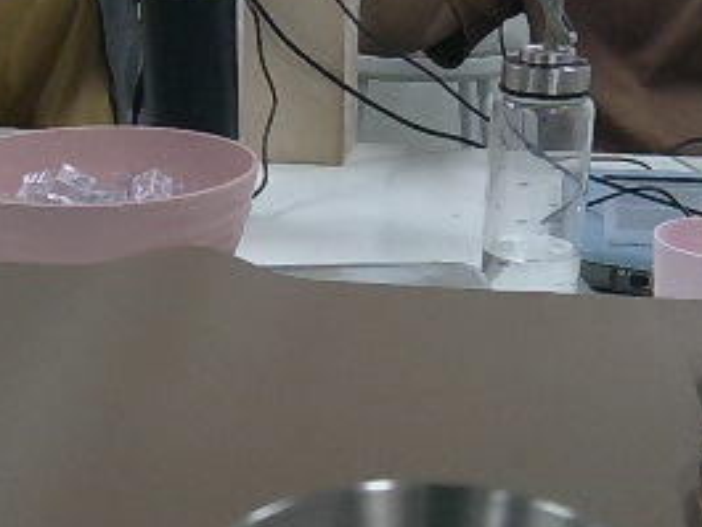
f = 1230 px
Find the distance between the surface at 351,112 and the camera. By my estimate, the surface at 351,112 is 1173 mm from the camera.
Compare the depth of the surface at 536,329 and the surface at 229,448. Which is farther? For the surface at 536,329 versus the surface at 229,448, the deeper object is the surface at 536,329.
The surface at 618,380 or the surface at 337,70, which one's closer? Of the surface at 337,70 and the surface at 618,380, the shallower in depth is the surface at 618,380.
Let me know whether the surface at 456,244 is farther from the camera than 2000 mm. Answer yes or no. no
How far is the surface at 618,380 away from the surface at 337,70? A straight line from the surface at 618,380 to the surface at 337,70 would be 729 mm long.
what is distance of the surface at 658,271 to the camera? The distance between the lens and the surface at 658,271 is 677 mm.
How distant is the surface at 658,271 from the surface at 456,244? The vector from the surface at 456,244 to the surface at 658,271 has a length of 261 mm.
